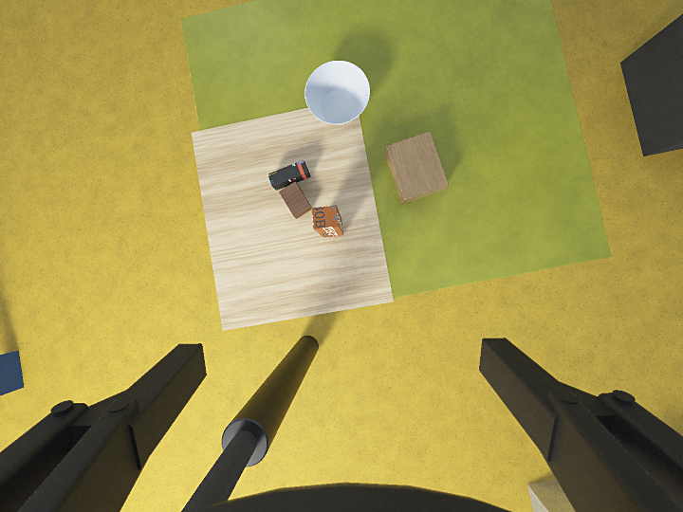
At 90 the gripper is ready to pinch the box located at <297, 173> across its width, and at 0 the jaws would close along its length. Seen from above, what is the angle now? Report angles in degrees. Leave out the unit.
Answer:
20
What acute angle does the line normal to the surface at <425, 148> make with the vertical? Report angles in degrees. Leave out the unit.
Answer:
0
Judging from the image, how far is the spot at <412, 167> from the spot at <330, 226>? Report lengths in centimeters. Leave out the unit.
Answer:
19.9
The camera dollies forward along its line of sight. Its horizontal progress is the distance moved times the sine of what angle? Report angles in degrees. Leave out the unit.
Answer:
4
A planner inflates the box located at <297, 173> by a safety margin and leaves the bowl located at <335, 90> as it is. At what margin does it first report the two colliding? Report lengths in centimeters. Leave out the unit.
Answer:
7.4
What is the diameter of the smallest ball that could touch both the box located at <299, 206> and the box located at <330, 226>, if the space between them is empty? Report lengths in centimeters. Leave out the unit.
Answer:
2.9
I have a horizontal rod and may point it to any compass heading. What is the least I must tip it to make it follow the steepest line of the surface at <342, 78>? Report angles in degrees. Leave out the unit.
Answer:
65
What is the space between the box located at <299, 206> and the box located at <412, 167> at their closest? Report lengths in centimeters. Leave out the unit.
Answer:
16.5
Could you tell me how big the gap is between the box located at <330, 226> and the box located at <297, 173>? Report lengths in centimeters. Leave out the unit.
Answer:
8.8
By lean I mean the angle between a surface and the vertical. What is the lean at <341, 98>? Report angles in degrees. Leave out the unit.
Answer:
90
